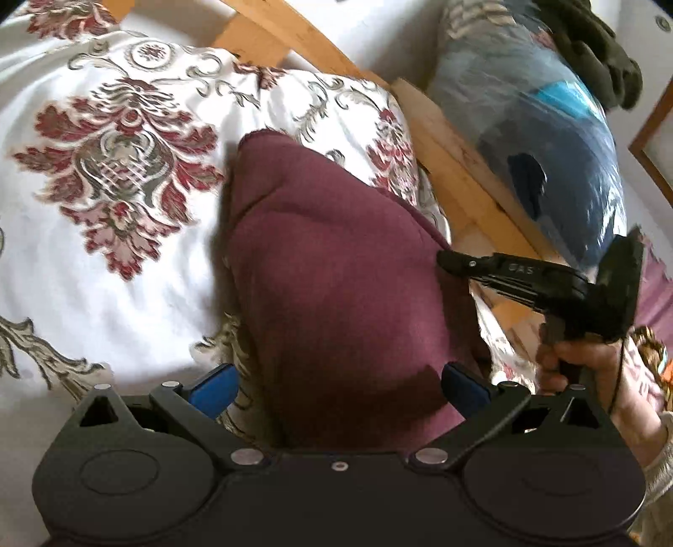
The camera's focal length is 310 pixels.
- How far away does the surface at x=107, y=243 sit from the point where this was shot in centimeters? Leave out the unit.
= 14.2
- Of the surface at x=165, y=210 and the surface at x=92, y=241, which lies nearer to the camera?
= surface at x=92, y=241
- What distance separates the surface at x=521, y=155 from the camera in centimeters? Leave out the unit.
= 39.6
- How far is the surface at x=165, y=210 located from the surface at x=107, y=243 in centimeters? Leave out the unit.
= 5.2
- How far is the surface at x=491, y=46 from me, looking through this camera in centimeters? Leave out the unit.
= 38.3
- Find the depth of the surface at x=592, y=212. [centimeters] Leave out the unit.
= 34.3
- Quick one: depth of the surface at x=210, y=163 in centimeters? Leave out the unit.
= 21.6
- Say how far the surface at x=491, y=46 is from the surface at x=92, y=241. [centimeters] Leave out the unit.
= 62.4
